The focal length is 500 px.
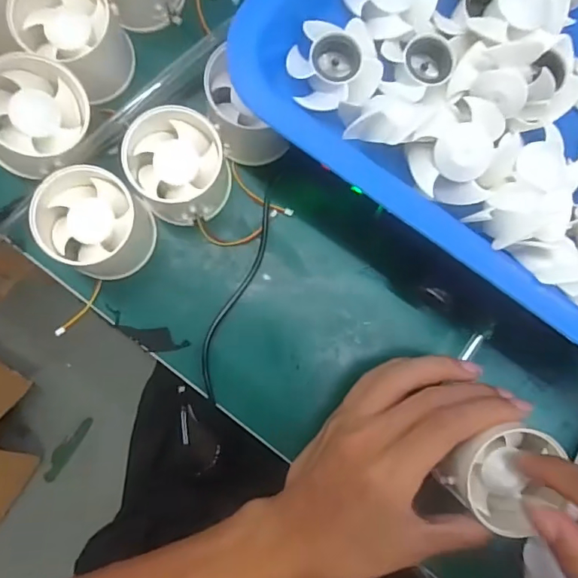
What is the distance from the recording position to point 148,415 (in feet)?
1.616

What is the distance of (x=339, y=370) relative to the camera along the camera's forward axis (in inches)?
12.28

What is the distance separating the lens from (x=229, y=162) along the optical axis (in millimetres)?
306

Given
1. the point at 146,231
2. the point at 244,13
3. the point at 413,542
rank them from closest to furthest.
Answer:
the point at 244,13 → the point at 413,542 → the point at 146,231

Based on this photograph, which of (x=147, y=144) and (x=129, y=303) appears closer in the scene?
(x=147, y=144)

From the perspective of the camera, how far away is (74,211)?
0.267 m

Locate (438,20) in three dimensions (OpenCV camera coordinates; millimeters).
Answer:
(73, -132, 245)

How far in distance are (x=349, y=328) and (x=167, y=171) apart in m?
0.142

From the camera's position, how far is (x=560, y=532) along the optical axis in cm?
19.8

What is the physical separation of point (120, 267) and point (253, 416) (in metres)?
0.121

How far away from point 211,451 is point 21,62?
32.5cm

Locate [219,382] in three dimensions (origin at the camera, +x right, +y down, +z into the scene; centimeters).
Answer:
(-4.2, 5.7, 30.2)

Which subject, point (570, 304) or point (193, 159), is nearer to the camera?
point (570, 304)

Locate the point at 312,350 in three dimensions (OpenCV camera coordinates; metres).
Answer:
(0.015, 0.038, 0.310)

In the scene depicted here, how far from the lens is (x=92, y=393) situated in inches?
39.59

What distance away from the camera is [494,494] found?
0.246 m

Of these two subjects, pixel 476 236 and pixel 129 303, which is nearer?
pixel 476 236

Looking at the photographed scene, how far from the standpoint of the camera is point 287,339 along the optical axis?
0.309 meters

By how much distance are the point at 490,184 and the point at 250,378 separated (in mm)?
173

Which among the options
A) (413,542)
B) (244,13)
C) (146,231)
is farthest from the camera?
(146,231)

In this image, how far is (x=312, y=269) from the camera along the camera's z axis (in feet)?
1.018

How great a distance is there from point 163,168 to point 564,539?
0.252m

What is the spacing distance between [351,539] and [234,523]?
0.078m
